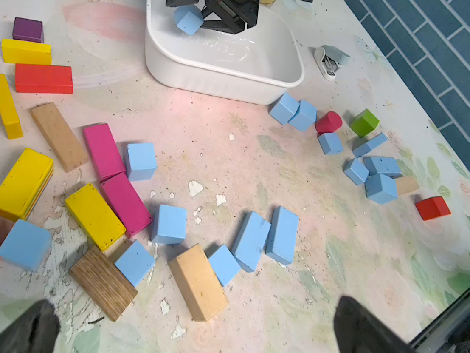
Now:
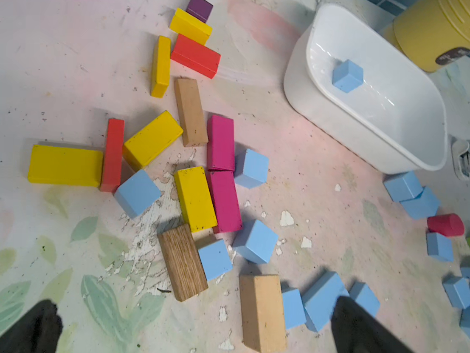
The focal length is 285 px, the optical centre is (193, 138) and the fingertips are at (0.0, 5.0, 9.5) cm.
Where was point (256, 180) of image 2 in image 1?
[148, 169]
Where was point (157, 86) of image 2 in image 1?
[9, 127]
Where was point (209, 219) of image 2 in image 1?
[116, 228]
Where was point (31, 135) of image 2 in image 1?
out of view
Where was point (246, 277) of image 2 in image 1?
[172, 261]
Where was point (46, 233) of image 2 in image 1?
out of view
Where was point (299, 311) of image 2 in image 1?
[231, 262]
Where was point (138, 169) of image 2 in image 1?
[15, 220]
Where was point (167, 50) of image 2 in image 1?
[8, 86]
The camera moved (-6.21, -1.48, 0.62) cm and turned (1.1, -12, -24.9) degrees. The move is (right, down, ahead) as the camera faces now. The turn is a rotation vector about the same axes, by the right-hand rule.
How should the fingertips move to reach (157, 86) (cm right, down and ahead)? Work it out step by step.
Match in image 1: (9, 127)
Lens distortion: small
With the camera's turn undone = (9, 127) rotated by (-1.1, 12, 24.9) degrees = (101, 76)
Disparity in x = 101 - 157 = -56 px
Pixels from centre = 101 - 193 = -92 px
Depth = (focal length * move right - pixels from centre * move ahead) / disparity = (285 * (-6.21) - (-92) * 0.62) / (-56) = (-1769.85 - (-57.04)) / (-56) = -1712.81 / (-56) = 30.6 cm
Right of the camera ~ -3.9 cm
Down from the camera ~ -5.3 cm
From the fingertips = (right, down, depth) - fingertips = (-3.9, -5.3, 30.6) - (0.0, 5.0, 9.5) = (-3.9, -10.3, 21.1) cm
Between the fingers? no
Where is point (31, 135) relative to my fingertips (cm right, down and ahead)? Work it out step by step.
Match in image 1: out of view, so can't triangulate
Depth ~ 26.4 cm
Right of the camera = (x - centre x) * depth / focal length = (31 - 193) * 26.4 / 285 = -15.0 cm
Down from the camera = (y - centre y) * depth / focal length = (135 - 138) * 26.4 / 285 = -0.3 cm
From the fingertips = (right, down, depth) - fingertips = (-15.0, -0.3, 26.4) - (0.0, 5.0, 9.5) = (-15.0, -5.3, 16.9) cm
Between the fingers? no
